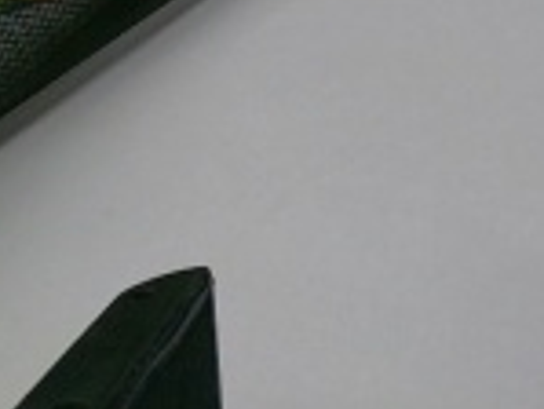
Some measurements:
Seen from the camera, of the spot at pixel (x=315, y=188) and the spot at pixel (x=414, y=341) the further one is the spot at pixel (x=315, y=188).
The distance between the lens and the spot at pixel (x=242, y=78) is 13.5 in.
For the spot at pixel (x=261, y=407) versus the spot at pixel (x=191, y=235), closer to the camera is the spot at pixel (x=261, y=407).
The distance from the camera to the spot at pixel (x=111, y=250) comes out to 10.7 in.
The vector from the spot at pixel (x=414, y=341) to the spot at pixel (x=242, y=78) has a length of 6.7 in.
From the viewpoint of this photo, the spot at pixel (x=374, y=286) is 8.9 in away.
